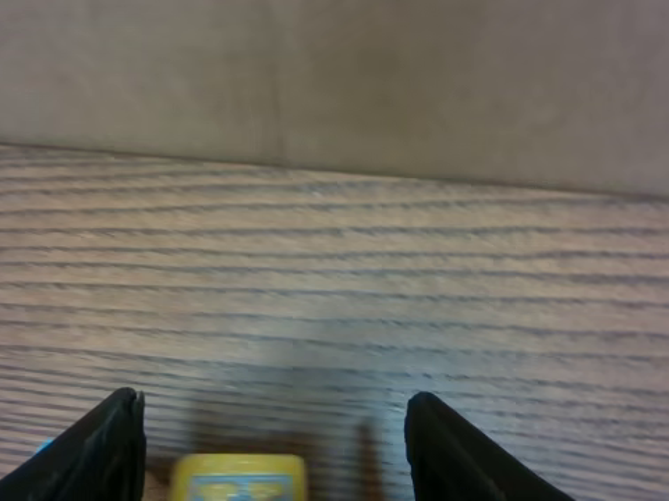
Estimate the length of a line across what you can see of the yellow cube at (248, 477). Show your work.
Physical size: about 3.1 cm
Endpoints: (172, 477), (305, 477)
Apparent size = 305 - 172 = 133 px
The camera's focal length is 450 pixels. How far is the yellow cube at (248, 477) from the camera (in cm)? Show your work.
Distance from the camera = focal length * physical size / apparent size = 450 * 3.1 / 133 = 10.5 cm
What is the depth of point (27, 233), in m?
0.168
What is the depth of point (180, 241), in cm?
16.3
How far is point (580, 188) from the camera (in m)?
0.162
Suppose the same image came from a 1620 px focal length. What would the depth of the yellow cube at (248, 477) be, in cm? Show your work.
Distance from the camera = focal length * physical size / apparent size = 1620 * 3.1 / 133 = 37.8 cm
